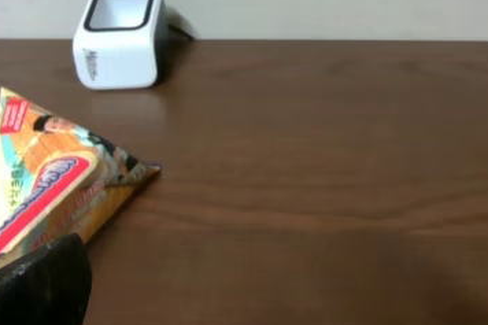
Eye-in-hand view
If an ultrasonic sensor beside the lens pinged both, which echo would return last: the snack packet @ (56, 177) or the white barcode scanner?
The white barcode scanner.

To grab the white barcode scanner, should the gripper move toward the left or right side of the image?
Left.

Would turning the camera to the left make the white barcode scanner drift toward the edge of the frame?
No.

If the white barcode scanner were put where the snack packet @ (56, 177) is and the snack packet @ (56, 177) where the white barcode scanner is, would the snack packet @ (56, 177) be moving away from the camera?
Yes.

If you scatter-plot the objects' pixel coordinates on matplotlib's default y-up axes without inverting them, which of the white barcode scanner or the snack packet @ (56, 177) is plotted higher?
The snack packet.

